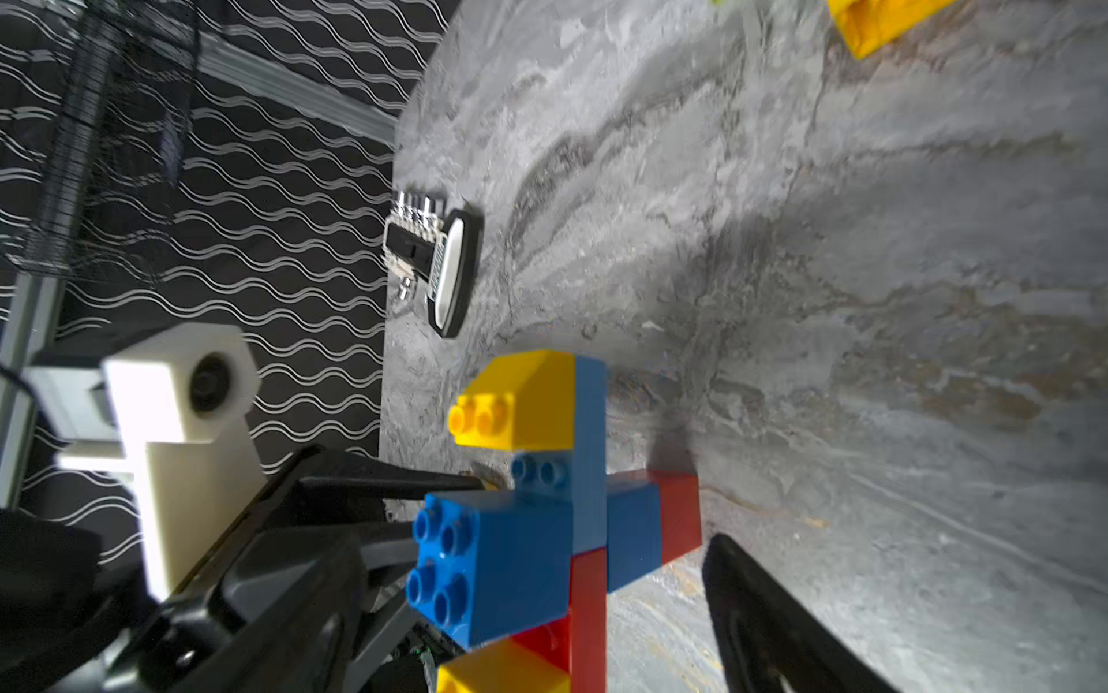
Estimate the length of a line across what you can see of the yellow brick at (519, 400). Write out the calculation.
True size ≈ 3.5 cm
Endpoints: (457, 399), (573, 401)
Apparent size = √((573 - 457)² + (401 - 399)²) = 116 px
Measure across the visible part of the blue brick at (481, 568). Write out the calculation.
True size ≈ 4.4 cm
Endpoints: (417, 565), (569, 574)
Apparent size = √((569 - 417)² + (574 - 565)²) = 152 px
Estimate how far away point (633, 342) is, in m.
0.237
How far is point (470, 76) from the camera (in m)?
0.465
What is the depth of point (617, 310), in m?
0.250
